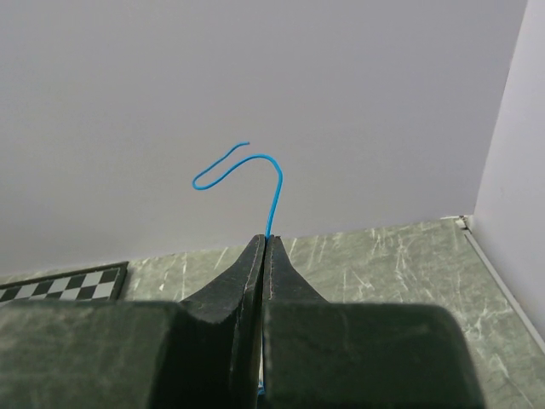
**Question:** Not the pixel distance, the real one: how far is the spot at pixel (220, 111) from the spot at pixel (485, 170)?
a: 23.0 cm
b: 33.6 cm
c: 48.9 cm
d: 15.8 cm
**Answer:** c

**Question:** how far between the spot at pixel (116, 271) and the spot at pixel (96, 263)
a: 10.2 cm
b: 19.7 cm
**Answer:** a

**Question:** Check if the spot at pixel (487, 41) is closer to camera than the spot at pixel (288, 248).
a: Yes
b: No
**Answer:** a

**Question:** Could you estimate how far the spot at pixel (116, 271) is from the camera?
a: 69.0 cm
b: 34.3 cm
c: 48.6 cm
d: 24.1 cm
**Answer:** a

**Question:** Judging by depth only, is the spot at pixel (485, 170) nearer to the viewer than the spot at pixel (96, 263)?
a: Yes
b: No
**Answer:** a

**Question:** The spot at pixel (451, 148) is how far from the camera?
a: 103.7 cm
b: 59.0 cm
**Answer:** b

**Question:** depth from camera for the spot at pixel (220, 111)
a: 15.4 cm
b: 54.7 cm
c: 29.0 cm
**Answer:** b

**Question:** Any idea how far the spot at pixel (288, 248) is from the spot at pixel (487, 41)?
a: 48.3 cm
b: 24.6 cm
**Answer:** a

